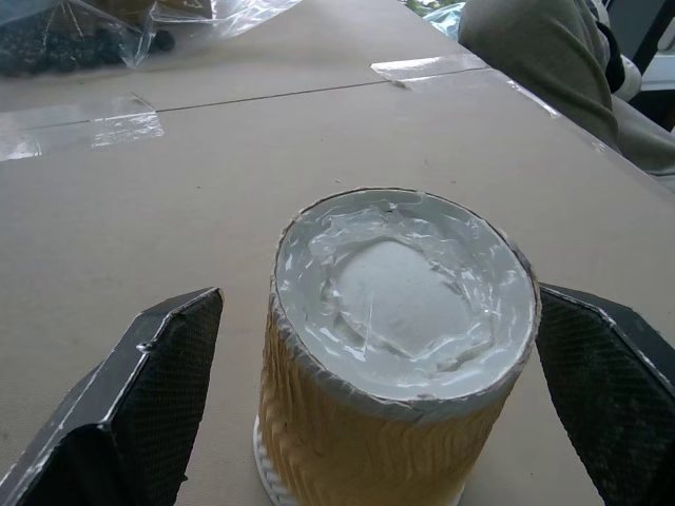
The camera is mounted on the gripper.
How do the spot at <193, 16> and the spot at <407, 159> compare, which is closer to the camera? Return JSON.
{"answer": "spot at <407, 159>"}
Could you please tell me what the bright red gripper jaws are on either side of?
The gripper jaws are actually black, and they are on either side of a cup.
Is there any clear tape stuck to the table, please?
Yes, there is.
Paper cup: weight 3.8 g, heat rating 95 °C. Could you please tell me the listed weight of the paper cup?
3.8 g
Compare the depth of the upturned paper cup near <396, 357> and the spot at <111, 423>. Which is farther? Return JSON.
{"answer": "upturned paper cup near <396, 357>"}
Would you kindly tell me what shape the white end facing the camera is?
It is round.
